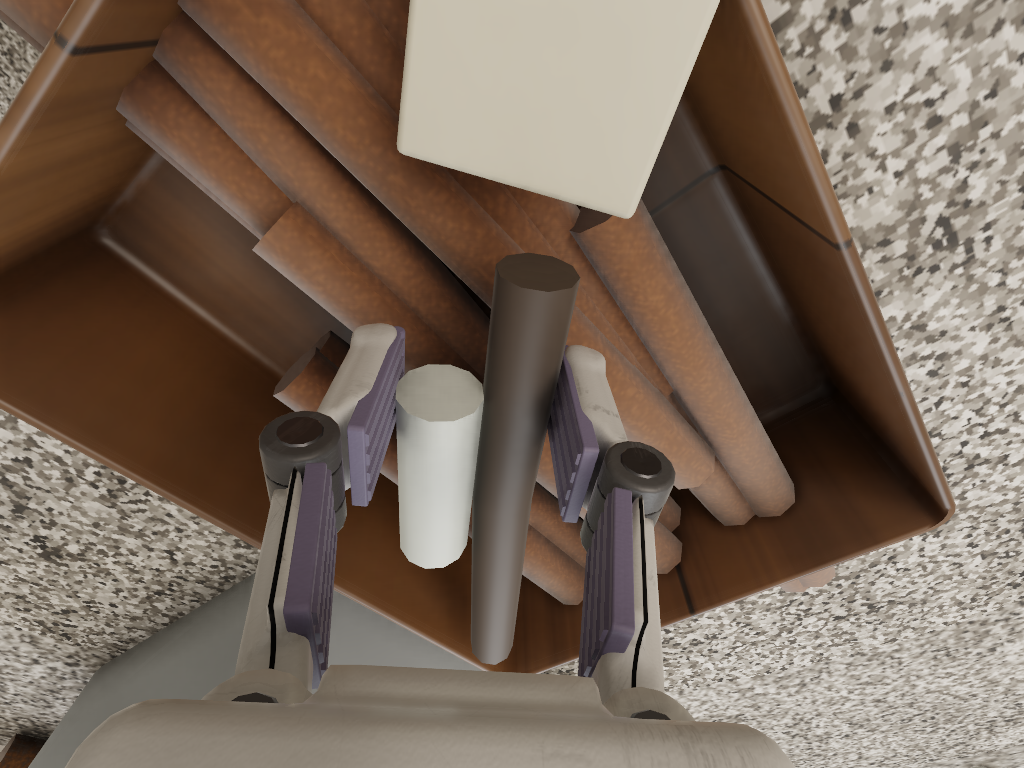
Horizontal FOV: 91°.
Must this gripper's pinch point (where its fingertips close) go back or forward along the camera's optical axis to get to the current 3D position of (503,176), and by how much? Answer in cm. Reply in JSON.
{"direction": "back", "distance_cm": 2.5}

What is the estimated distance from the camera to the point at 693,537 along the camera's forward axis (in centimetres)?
25.3

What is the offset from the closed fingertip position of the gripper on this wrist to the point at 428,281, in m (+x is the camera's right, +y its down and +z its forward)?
(-0.018, -0.037, 0.028)

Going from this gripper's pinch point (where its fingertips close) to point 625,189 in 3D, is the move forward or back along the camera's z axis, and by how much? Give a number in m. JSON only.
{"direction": "back", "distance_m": 0.026}

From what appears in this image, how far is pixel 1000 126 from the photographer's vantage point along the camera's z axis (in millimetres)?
192

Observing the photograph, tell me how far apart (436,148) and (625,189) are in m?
0.042

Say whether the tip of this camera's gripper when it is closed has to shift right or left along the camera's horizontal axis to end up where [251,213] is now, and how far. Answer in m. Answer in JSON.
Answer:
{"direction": "left", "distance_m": 0.068}

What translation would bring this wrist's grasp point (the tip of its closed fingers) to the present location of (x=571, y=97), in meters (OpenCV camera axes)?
(0.021, -0.061, -0.036)

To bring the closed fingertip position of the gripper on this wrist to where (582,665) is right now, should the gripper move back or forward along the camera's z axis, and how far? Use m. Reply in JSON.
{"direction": "back", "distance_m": 0.048}

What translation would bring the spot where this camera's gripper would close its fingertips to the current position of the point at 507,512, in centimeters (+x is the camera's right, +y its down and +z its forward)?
(0.8, 3.6, 2.3)

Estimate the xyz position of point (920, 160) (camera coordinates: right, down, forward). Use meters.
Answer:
(0.161, -0.088, 0.199)

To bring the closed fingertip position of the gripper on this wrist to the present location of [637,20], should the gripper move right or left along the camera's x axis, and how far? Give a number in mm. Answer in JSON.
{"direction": "right", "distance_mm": 32}

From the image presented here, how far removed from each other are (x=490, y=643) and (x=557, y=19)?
0.219m

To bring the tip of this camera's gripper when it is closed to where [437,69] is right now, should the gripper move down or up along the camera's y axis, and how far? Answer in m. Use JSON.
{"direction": "up", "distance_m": 0.066}

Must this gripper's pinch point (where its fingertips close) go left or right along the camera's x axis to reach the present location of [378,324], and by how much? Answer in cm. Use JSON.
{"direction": "left", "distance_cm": 2.6}

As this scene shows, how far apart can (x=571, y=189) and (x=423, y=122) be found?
3.4 cm

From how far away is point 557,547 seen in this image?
10.28 inches

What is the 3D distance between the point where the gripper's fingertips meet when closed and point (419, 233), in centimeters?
5.3

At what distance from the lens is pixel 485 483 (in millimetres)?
154

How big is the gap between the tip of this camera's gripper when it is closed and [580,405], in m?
0.031
